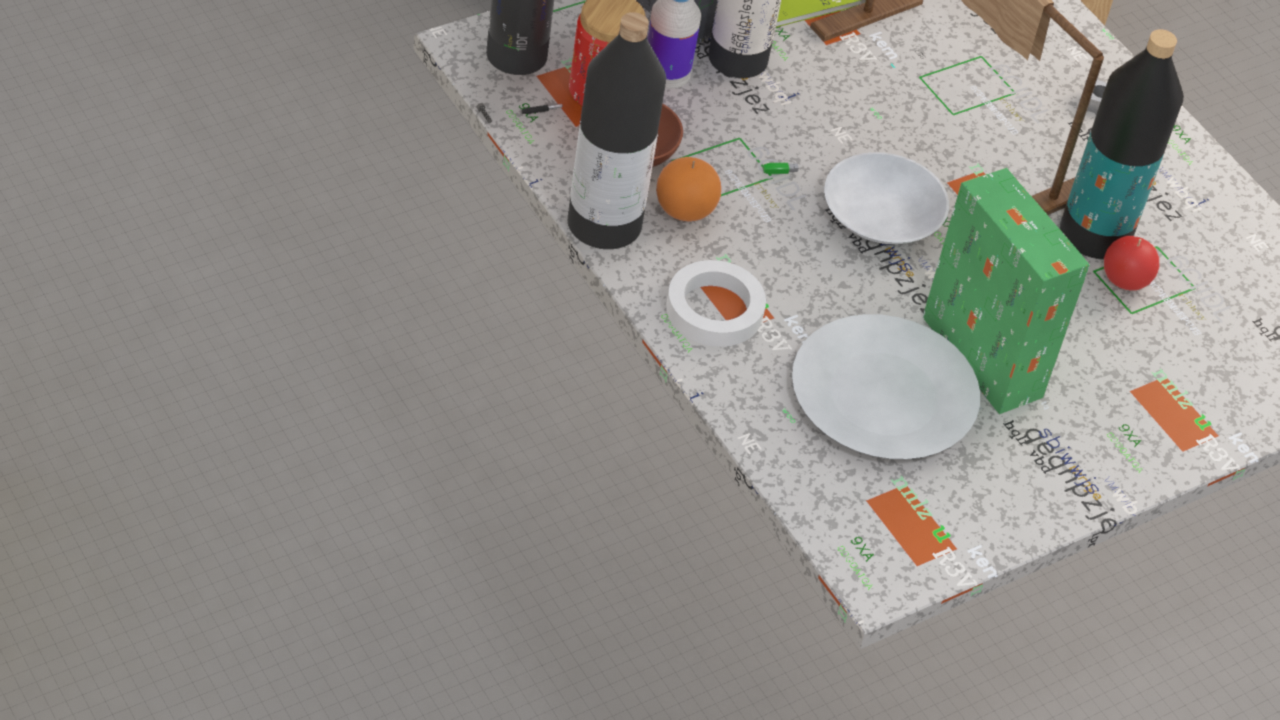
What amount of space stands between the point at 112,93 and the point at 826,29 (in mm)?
1471

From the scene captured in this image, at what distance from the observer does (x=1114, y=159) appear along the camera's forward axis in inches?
119.44

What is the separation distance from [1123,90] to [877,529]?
1.905 ft

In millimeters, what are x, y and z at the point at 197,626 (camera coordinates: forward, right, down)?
(3661, -610, 367)

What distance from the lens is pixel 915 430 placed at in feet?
9.62

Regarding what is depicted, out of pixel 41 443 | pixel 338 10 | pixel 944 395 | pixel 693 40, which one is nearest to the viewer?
pixel 944 395

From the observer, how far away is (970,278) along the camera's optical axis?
9.621 feet

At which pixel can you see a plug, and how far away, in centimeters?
[780, 168], 317.5 centimeters

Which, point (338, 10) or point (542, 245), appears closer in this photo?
point (542, 245)

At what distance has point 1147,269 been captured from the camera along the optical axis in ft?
10.11

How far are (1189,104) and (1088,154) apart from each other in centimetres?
162.1

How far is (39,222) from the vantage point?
13.530 feet

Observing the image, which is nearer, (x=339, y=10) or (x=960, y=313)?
(x=960, y=313)

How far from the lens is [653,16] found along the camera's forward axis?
10.491ft

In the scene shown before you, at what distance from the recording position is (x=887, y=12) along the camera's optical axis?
11.106 feet

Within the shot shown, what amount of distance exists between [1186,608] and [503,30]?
1.40 meters

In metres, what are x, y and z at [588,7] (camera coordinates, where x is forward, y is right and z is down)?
(3.147, -0.061, -0.418)

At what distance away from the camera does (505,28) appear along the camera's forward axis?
125.75 inches
